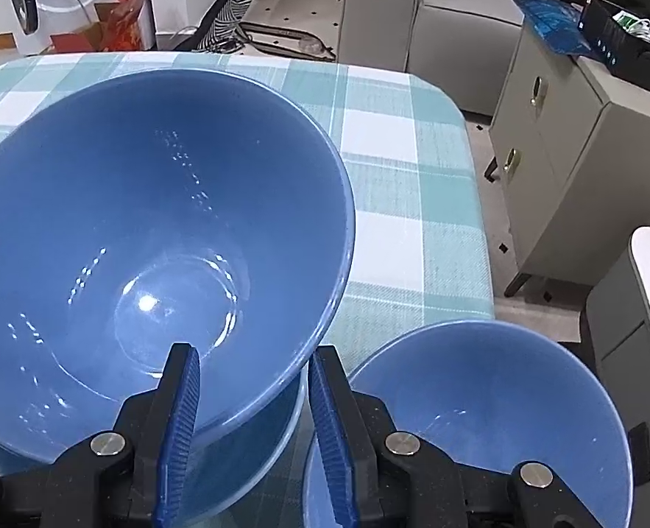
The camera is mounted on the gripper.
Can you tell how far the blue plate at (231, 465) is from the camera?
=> About 17 centimeters
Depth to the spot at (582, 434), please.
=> About 20 centimeters
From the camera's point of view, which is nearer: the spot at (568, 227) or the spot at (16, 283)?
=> The spot at (16, 283)
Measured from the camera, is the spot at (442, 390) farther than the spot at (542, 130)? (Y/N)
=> N
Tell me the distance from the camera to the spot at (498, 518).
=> About 7 centimeters
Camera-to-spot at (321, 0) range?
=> About 166 centimeters
